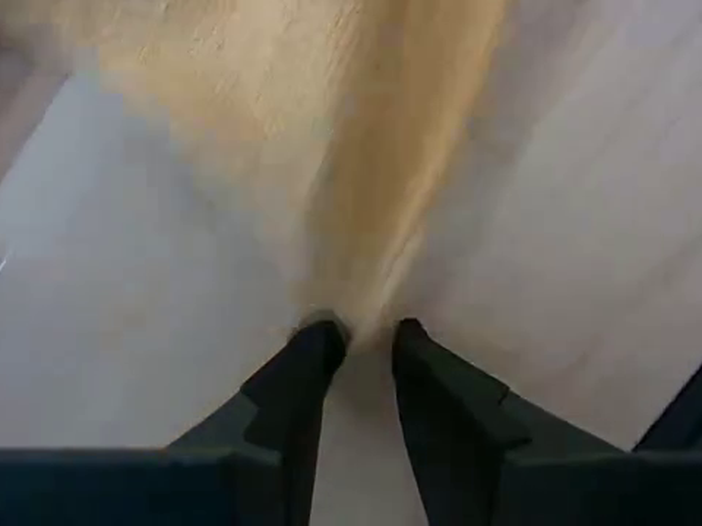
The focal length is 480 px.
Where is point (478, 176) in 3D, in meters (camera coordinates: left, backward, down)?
(-0.028, -0.109, -0.019)

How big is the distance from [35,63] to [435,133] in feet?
0.306

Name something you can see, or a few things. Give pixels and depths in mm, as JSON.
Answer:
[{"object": "cloth", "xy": [325, 132], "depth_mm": 108}]

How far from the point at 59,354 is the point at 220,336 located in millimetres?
41

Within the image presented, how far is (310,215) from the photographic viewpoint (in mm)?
111

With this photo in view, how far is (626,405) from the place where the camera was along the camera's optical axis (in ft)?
0.376

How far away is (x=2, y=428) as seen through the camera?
0.373 ft

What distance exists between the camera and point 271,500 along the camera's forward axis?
0.049 m

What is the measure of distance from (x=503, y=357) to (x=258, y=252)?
0.063 meters

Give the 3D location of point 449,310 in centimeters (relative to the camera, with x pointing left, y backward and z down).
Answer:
(-2.3, -11.2, 1.1)

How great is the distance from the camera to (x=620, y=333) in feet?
0.368

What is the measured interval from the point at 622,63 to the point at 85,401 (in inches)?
5.71

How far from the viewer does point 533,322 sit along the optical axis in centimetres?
11.2

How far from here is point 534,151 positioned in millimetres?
107

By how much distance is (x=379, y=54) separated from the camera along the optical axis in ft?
0.342
